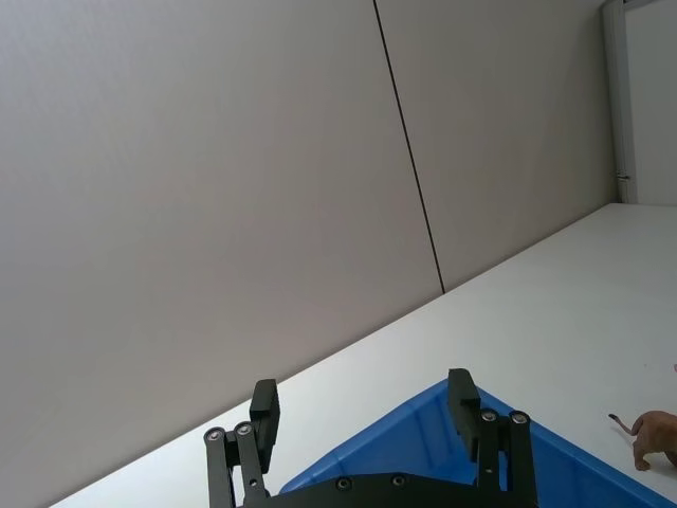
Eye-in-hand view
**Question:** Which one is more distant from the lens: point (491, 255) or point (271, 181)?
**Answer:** Point (491, 255) is deeper.

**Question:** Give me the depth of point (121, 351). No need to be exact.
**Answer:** Looks like 46 centimetres.

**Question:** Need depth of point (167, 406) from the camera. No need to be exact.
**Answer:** Close to 49 centimetres.

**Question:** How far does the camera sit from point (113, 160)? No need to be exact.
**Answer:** It's 43 centimetres away.

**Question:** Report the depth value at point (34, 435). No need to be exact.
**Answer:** Looks like 43 centimetres.

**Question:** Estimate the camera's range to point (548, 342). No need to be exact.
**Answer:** Roughly 47 centimetres from the viewpoint.

